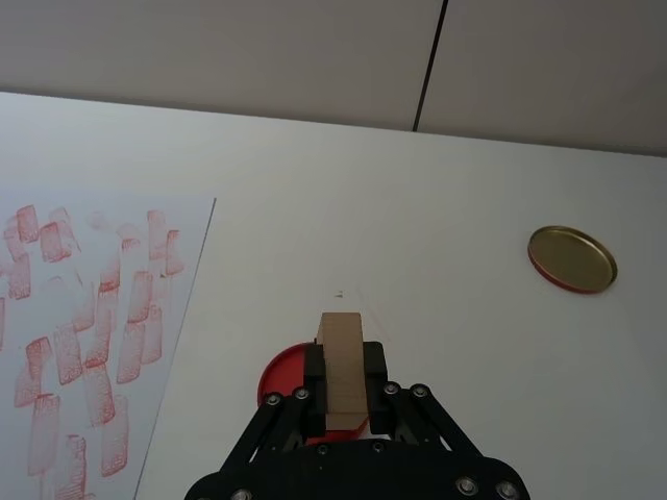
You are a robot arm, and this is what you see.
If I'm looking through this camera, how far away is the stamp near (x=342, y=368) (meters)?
0.160 m
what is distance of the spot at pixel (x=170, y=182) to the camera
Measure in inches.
13.6 in
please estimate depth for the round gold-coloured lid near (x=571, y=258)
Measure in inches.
12.7 in
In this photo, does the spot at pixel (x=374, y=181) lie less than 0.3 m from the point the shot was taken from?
No
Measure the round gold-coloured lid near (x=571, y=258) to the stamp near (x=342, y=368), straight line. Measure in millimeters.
249 mm
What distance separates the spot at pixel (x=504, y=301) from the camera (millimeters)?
295 mm
